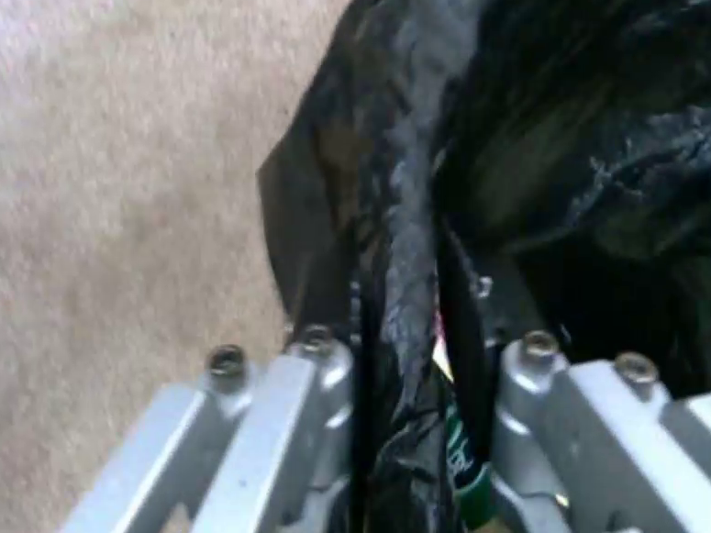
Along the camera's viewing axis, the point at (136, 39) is 388 mm out.
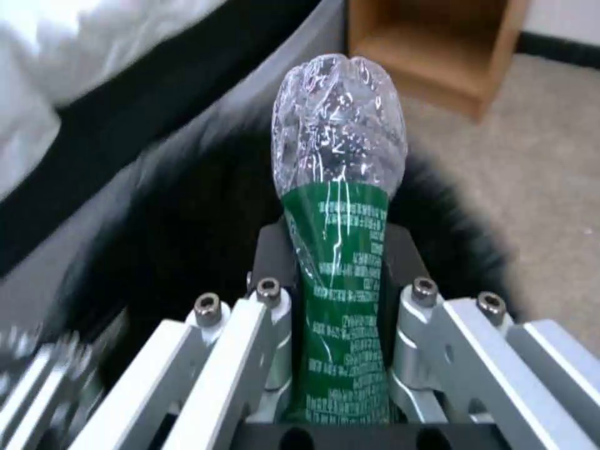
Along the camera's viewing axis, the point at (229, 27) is 621 mm out.
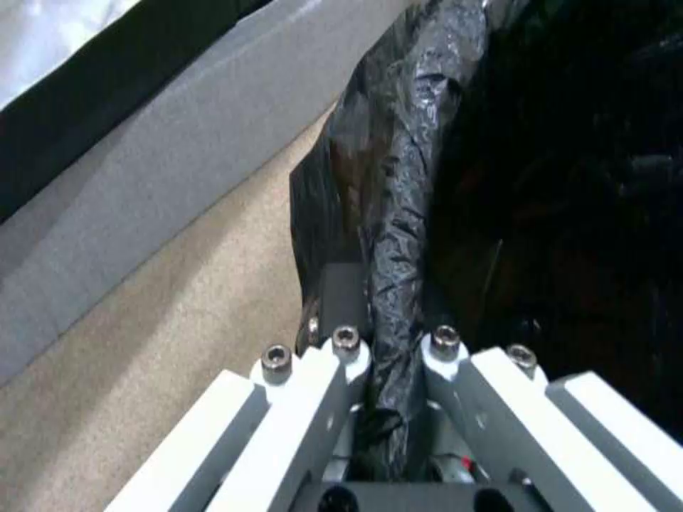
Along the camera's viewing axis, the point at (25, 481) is 397 mm out.
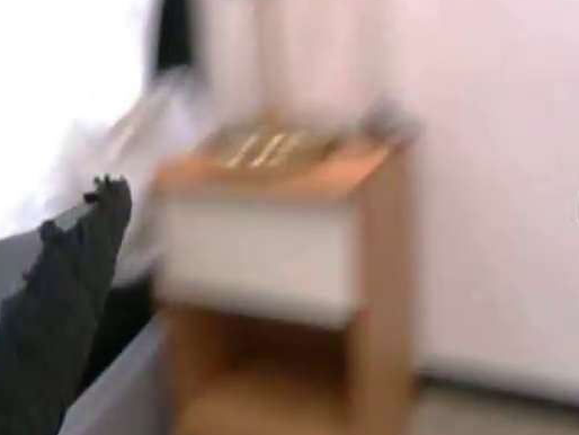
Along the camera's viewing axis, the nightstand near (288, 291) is 891 mm out.
